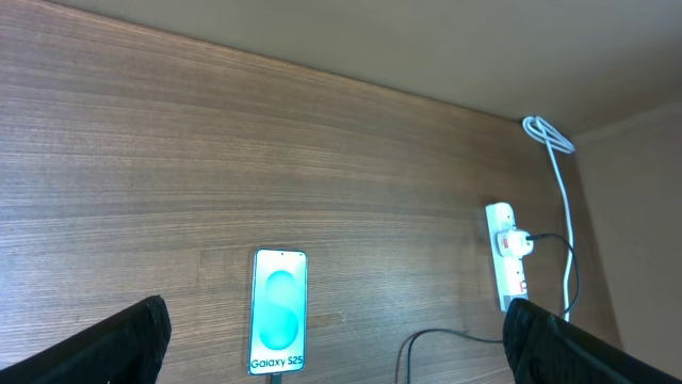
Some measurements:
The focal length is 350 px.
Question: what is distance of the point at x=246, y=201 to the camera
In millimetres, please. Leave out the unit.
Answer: 449

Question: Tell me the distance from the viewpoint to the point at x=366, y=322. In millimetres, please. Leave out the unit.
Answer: 492

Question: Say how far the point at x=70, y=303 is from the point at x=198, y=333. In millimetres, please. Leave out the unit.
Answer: 126

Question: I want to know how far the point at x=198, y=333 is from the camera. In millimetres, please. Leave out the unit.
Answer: 384

